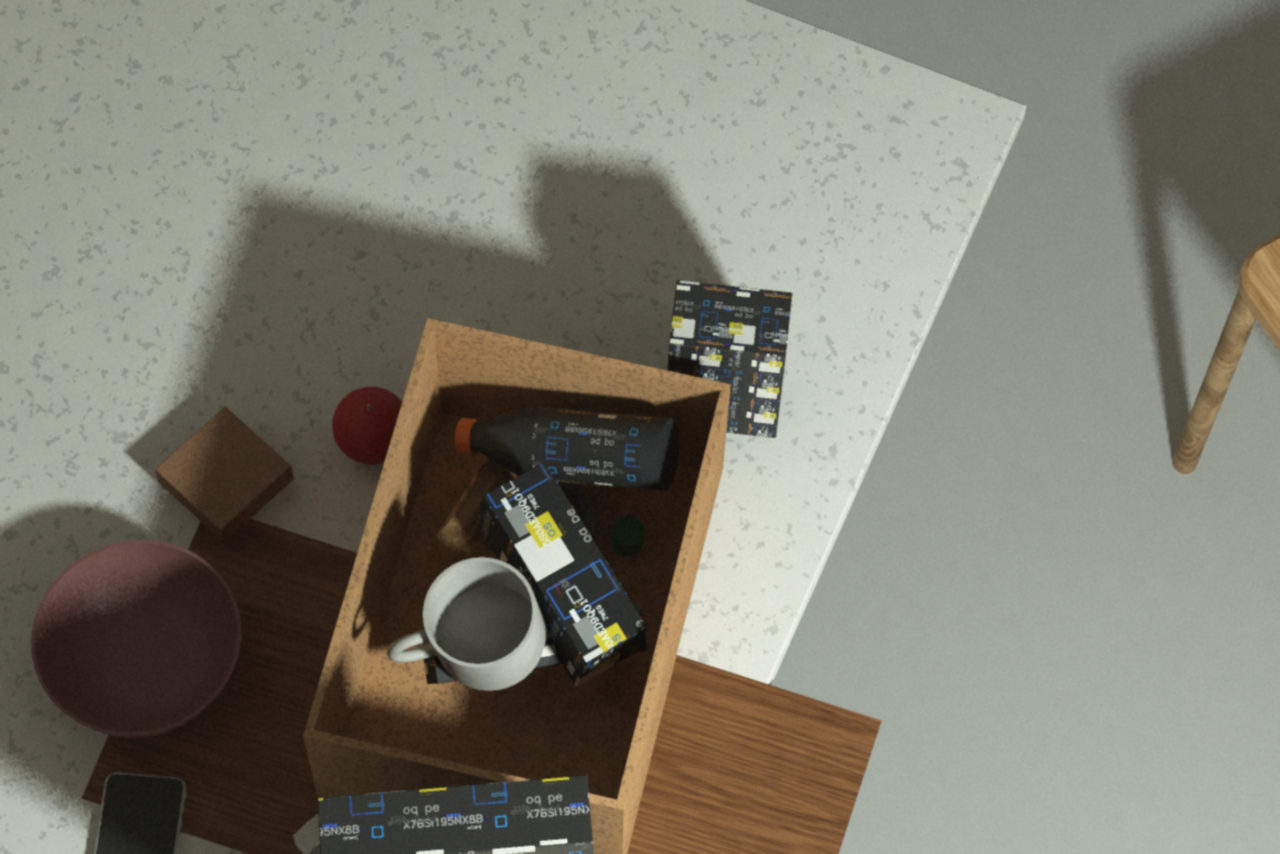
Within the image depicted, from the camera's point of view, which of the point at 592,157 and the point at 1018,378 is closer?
the point at 592,157

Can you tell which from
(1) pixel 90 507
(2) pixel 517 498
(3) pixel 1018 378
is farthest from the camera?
(3) pixel 1018 378

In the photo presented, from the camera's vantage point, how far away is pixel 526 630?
2679 millimetres

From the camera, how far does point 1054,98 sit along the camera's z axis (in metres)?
3.923

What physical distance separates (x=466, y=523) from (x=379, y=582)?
0.292 feet

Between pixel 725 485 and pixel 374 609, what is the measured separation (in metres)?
0.334

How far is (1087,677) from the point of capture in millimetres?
3612

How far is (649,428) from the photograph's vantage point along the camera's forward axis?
107.38 inches

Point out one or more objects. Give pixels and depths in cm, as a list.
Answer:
- cap (627, 536): 282.3 cm
- mug (479, 625): 268.4 cm

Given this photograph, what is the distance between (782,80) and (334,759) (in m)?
0.815

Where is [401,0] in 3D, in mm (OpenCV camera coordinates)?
(-224, -400, 3080)

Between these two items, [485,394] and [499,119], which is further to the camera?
[499,119]

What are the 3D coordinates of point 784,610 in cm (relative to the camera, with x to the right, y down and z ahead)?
(12.4, 15.8, 282.6)

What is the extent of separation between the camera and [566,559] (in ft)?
8.742

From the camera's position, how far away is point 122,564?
2794 millimetres

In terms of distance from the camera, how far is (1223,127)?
390.9cm

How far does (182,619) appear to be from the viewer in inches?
110.51

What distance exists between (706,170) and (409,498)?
0.435 m
